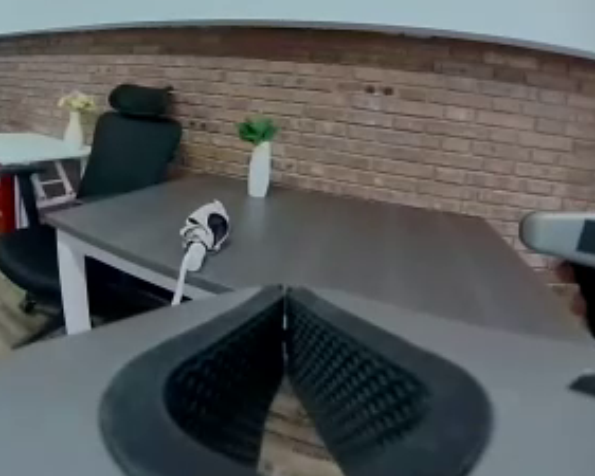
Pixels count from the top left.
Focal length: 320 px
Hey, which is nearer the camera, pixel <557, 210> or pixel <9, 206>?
Pixel <557, 210>
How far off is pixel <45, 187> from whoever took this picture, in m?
Approx. 1.33 meters
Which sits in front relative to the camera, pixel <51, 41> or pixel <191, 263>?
Pixel <191, 263>
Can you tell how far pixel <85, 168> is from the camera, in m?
Approx. 1.33 meters
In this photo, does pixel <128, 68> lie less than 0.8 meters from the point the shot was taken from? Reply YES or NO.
NO
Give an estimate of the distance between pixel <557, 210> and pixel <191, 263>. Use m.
Approx. 1.35 meters
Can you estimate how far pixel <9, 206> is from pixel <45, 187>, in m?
Approx. 0.85 meters
